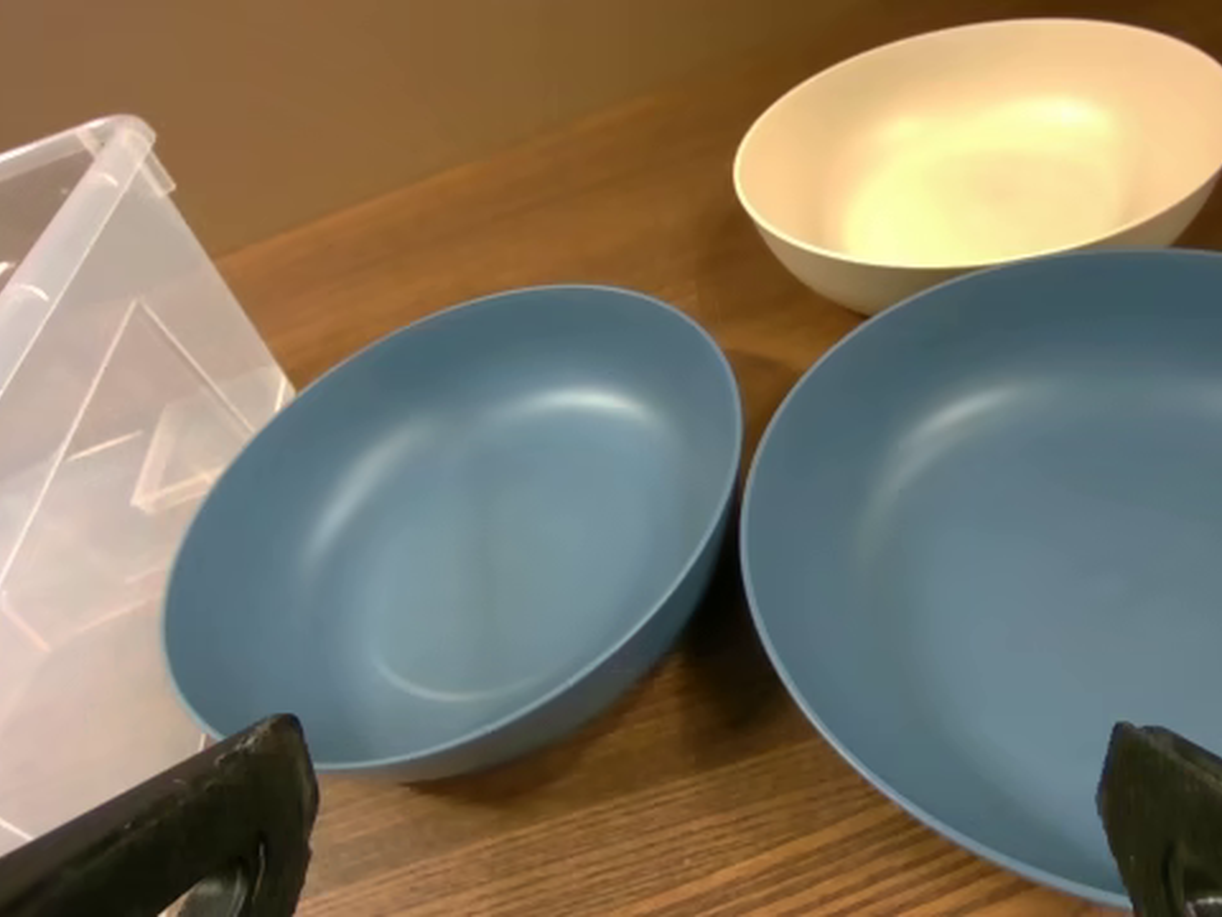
If the robot picked up the container @ column 105, row 383, it would carry it to the blue bowl @ column 444, row 561 by moving it to the right in the frame.
In this shot, the vertical image direction of the blue bowl @ column 444, row 561 with respect to the container @ column 105, row 383 is down.
